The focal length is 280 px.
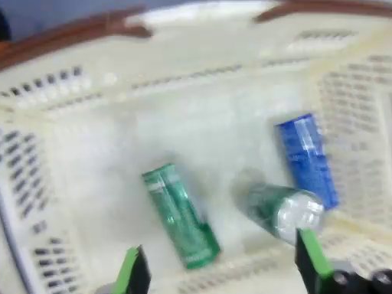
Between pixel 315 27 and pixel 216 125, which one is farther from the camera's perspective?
pixel 216 125

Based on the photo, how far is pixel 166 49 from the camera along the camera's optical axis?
0.656 feet

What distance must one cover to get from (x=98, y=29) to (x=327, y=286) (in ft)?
0.576

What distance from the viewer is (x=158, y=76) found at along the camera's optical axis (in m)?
0.275

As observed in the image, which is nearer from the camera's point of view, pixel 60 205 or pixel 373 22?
pixel 373 22

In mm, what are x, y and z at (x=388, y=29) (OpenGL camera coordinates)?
(175, 112, -196)

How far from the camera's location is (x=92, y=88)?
253 millimetres

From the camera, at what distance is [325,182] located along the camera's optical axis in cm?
32.3

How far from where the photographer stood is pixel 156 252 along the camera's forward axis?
332mm

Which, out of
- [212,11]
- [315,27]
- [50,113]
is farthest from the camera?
[50,113]

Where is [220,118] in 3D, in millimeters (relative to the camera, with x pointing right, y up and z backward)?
(32, 36, -353)

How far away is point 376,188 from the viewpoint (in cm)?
27.2

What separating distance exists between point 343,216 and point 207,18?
31.6 cm

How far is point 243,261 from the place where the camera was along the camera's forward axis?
1.130ft

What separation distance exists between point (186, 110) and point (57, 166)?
0.174m

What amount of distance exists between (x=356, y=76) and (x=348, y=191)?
14.9cm

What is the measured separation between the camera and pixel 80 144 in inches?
12.66
